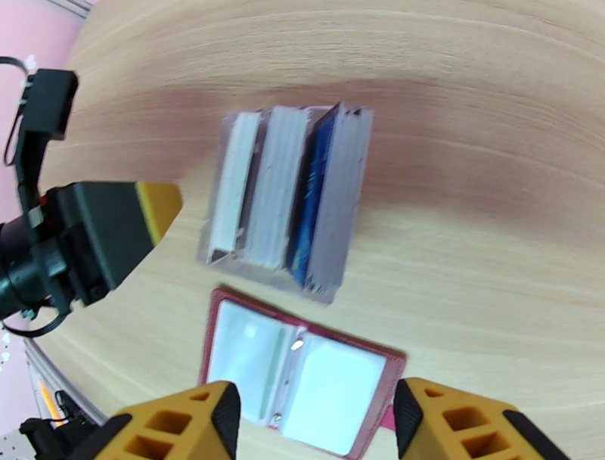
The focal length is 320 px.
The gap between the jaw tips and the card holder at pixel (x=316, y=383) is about 0.139 m.
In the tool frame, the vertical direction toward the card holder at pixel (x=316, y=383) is down.
